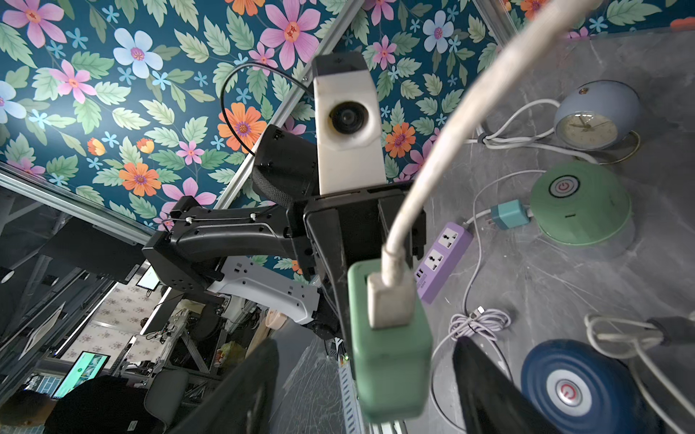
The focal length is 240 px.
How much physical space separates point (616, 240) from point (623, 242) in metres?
0.01

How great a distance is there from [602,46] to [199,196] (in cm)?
98.3

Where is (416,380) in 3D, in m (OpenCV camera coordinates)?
(0.022, 0.059, 0.091)

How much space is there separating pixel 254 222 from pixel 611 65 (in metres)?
0.65

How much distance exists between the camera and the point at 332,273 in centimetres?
13.6

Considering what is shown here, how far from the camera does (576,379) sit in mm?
200

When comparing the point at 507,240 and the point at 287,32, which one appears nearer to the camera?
the point at 507,240

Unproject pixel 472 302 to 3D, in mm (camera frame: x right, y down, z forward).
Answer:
(195, 146, 416)

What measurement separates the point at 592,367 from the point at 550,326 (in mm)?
140

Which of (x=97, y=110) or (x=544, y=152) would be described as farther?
(x=97, y=110)

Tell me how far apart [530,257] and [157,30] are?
82.9 cm

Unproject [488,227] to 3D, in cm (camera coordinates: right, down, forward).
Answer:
(24.6, 2.9, 46.4)

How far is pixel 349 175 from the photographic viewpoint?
0.16 meters

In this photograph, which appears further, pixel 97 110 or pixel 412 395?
pixel 97 110

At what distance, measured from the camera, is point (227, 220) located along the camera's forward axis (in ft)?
1.07

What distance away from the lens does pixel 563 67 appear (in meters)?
0.51

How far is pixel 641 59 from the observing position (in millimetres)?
397

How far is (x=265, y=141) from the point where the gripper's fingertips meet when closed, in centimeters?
20.0

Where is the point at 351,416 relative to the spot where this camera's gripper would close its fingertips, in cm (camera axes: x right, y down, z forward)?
(-1.6, 33.0, 38.7)

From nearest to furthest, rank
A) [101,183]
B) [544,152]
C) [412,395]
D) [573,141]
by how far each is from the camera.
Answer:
[412,395] < [573,141] < [544,152] < [101,183]

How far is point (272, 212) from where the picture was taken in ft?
1.00

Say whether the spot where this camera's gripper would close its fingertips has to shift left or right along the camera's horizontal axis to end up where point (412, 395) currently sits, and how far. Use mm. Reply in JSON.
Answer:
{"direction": "right", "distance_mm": 20}

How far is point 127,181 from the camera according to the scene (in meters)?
0.64

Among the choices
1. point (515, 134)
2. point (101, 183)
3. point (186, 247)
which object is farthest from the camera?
point (101, 183)

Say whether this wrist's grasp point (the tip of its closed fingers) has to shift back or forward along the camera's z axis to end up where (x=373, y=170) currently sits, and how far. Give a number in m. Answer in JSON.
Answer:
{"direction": "forward", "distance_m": 0.065}

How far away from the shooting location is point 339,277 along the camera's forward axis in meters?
0.13

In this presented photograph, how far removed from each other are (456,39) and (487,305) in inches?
25.04
